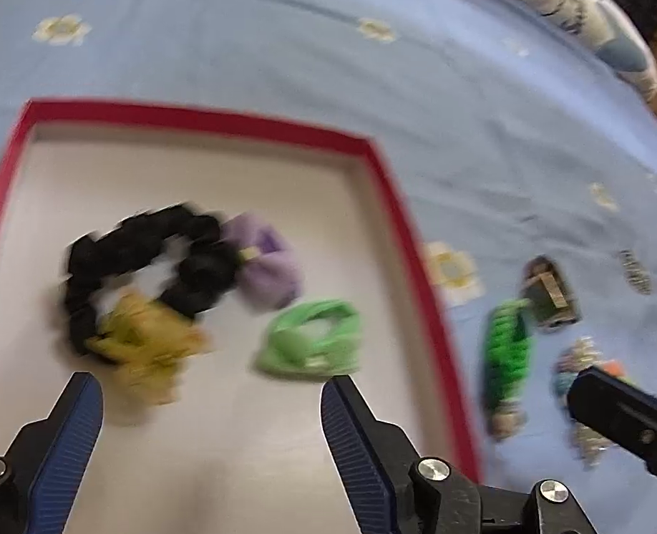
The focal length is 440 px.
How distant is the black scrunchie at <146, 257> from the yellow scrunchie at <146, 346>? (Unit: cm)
4.5
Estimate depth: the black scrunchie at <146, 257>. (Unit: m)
0.174
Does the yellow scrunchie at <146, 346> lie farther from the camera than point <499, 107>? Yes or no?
No.
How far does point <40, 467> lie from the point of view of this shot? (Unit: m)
0.066
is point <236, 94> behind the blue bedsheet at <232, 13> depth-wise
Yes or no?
No.
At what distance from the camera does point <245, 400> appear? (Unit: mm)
177
